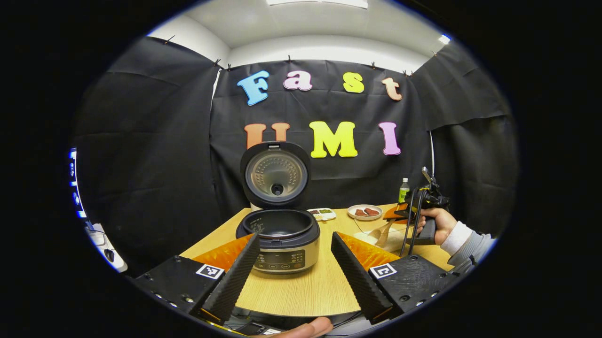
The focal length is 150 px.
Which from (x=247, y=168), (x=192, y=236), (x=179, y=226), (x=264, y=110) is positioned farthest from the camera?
(x=264, y=110)

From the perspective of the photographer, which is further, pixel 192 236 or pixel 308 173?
pixel 192 236

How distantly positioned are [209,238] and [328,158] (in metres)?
0.906

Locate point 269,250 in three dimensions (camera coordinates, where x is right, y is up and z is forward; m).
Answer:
(-0.064, -0.194, 0.275)

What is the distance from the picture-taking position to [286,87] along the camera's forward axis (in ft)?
3.231

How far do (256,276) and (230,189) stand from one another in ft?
2.696

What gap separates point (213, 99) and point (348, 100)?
108.0cm

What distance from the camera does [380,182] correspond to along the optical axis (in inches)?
40.27

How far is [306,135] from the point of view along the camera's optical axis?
3.396 feet

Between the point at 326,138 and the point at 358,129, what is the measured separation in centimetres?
26.6

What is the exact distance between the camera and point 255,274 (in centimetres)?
30.4

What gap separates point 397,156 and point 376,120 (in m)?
0.362

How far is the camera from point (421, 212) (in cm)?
25.9

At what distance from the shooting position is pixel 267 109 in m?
1.002

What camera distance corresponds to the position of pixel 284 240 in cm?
30.3

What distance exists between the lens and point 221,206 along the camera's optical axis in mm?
987

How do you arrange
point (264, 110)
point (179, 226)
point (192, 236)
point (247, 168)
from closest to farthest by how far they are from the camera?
point (247, 168) → point (179, 226) → point (192, 236) → point (264, 110)

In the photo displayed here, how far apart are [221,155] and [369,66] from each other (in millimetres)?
1567

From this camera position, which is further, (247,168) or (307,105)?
(307,105)

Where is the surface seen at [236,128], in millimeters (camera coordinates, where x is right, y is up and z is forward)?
(-455, 349, 982)

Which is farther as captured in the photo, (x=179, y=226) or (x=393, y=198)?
(x=393, y=198)

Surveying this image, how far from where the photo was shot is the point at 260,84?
973 millimetres

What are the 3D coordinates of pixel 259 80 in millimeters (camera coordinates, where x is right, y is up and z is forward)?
(-323, 829, 966)
